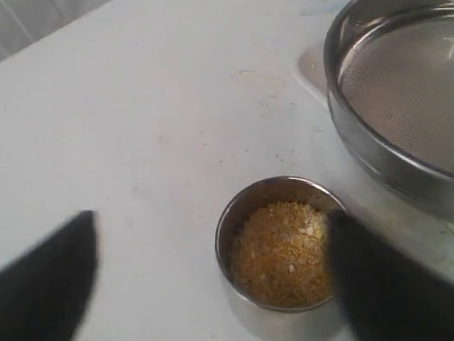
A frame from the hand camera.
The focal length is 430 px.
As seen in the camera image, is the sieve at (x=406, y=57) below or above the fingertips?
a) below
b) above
b) above

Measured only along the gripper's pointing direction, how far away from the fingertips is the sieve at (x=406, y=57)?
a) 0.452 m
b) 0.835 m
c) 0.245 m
c) 0.245 m

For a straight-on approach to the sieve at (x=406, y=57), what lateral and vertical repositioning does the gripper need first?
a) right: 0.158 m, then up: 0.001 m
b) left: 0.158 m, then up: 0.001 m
a) right: 0.158 m, then up: 0.001 m

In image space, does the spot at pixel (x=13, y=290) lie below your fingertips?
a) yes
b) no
a) yes

